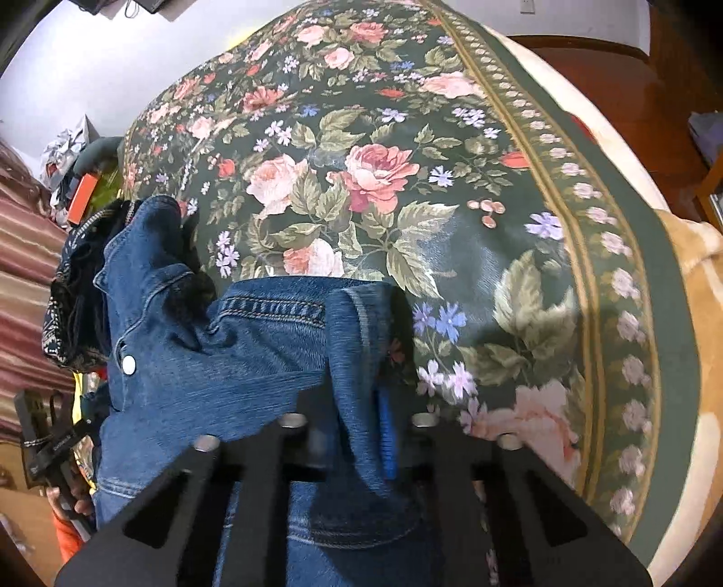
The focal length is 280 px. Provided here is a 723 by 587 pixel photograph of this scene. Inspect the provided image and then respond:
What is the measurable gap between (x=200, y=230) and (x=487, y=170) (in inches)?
7.65

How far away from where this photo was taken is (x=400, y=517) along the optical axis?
0.082 metres

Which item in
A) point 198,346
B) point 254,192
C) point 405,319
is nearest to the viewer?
point 405,319

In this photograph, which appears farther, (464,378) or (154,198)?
(154,198)

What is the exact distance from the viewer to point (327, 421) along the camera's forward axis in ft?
0.263

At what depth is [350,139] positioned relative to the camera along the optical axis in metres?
0.162

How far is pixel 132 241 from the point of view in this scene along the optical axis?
15.1cm

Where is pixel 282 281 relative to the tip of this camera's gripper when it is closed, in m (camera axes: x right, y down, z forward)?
(-0.038, -0.046, 0.014)

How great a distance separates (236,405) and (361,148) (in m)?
0.164

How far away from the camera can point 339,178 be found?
16.0cm

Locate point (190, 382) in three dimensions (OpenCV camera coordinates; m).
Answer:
(-0.091, 0.046, 0.132)

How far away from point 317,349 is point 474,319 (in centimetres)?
7.0

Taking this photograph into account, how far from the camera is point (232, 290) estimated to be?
0.499ft

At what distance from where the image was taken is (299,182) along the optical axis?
0.548ft

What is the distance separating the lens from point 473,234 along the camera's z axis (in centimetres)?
11.5

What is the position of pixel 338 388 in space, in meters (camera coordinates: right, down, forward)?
(-0.005, 0.031, 0.093)

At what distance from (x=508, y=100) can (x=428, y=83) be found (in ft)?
0.249

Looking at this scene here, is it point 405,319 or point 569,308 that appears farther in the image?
point 405,319

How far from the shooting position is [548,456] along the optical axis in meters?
0.077

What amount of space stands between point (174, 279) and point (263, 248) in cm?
6.1

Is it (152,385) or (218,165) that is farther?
(218,165)

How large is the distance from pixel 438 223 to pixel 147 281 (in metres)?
0.174

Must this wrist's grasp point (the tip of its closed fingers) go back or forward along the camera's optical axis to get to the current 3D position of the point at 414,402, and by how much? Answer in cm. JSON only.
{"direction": "back", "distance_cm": 4.1}

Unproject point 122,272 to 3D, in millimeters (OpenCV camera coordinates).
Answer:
(-173, -21, 154)

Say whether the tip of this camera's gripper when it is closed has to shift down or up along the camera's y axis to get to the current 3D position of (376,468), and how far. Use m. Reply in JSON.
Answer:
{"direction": "down", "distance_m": 0.020}

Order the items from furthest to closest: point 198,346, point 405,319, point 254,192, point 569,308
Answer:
point 254,192
point 198,346
point 405,319
point 569,308

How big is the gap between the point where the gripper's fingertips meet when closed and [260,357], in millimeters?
48
